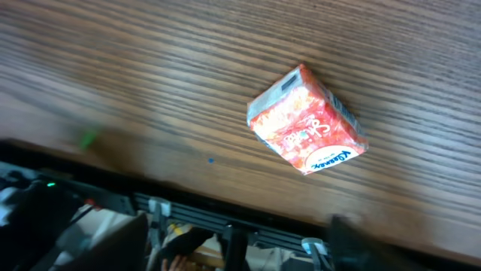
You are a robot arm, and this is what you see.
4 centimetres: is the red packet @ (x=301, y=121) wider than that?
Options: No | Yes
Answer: Yes
